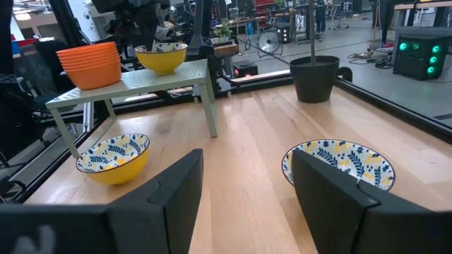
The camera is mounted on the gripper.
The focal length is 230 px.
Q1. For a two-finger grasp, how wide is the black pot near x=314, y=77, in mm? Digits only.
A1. 108

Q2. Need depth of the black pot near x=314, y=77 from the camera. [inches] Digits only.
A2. 23.9

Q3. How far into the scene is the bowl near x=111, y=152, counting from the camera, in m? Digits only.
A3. 0.480

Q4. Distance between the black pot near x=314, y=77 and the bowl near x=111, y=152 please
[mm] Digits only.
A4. 528

